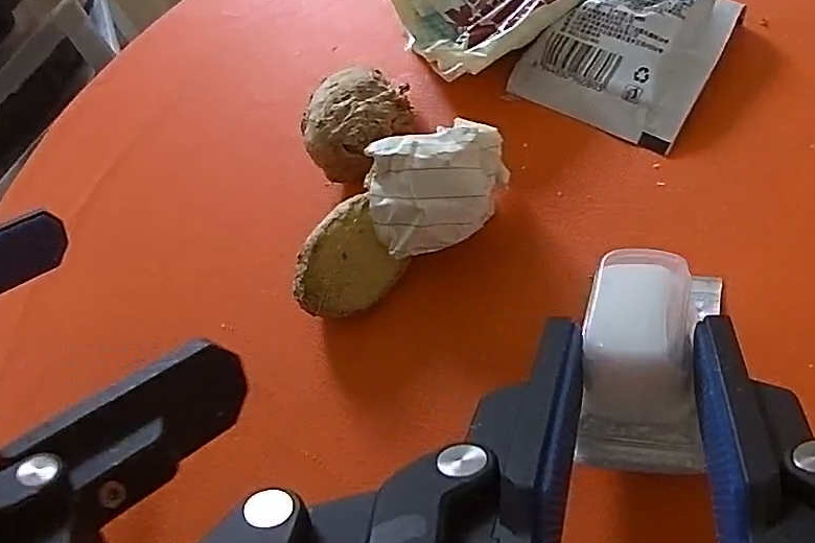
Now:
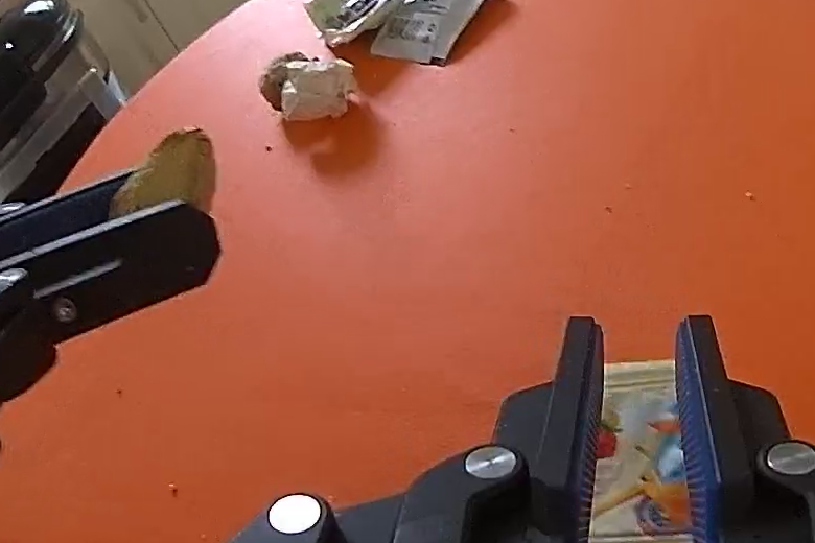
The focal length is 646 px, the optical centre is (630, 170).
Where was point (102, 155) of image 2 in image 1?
[54, 163]
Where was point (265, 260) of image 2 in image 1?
hidden
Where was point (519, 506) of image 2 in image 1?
on the gripper
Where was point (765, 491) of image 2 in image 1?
on the gripper
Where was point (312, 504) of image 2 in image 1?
on the gripper
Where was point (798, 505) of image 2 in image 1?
on the gripper
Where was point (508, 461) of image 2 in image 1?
on the gripper
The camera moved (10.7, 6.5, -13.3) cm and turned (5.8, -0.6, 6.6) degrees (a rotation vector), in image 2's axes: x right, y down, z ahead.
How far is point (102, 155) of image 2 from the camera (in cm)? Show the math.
In image 1: (54, 163)
Lens distortion: too large to triangulate
Depth by eye ≈ 36.5 cm
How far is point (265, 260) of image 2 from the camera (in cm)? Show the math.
In image 1: hidden, so can't triangulate
Depth by eye ≈ 24.9 cm
